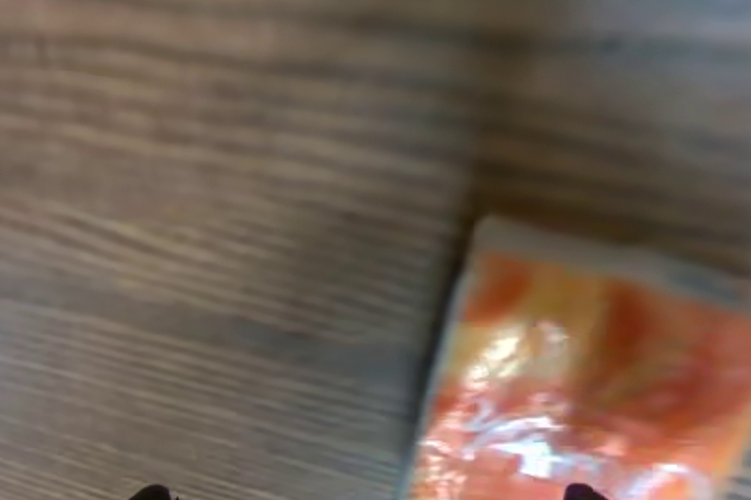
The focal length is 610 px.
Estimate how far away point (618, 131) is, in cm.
10.8
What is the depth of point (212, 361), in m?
0.152
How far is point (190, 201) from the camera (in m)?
0.138
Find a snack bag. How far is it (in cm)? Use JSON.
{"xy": [608, 372], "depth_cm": 11.2}
